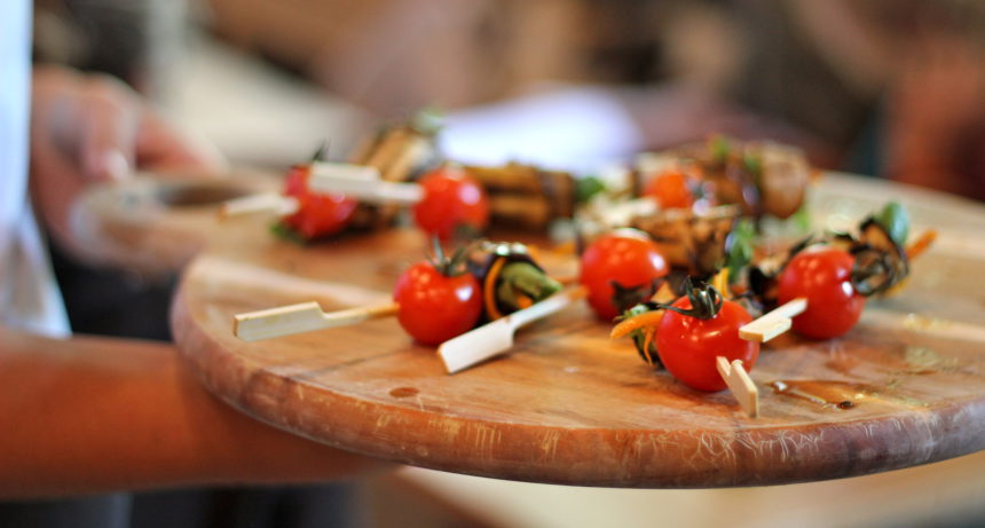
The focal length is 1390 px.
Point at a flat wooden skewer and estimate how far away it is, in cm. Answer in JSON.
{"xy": [302, 320], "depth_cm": 38.0}
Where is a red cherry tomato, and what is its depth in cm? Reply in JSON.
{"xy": [703, 344], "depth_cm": 36.5}
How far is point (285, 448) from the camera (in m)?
0.440
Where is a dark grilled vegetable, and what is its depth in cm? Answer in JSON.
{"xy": [509, 278], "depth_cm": 41.3}
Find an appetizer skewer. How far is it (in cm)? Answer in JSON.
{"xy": [428, 298], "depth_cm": 39.8}
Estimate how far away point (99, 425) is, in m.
0.448
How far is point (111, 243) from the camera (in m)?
0.564
